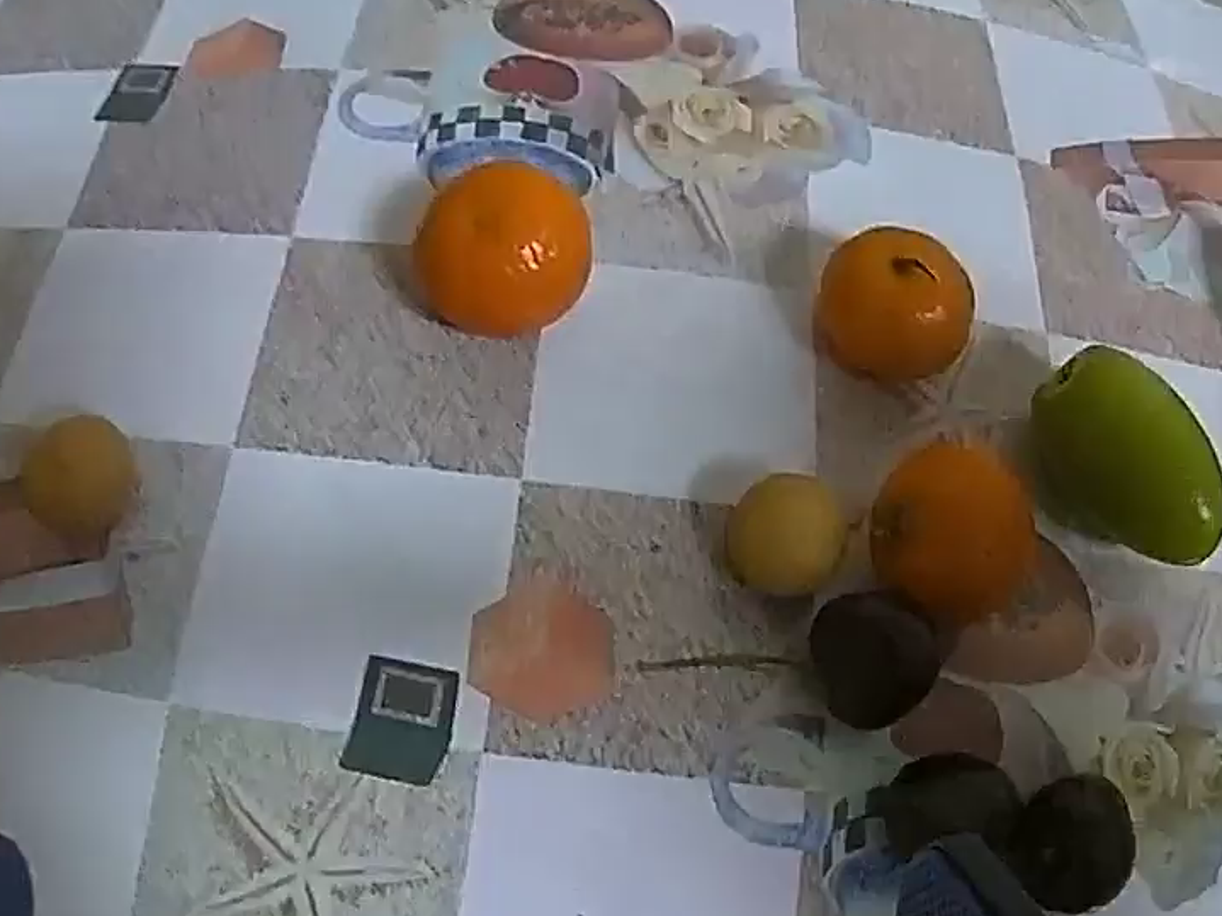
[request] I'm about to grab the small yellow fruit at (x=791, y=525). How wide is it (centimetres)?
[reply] 2.4 cm.
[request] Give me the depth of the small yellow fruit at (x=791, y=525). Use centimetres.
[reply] 20.1 cm.
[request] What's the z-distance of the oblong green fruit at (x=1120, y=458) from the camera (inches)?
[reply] 8.0 in.
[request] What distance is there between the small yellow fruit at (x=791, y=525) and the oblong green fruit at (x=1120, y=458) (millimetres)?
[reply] 86 mm.
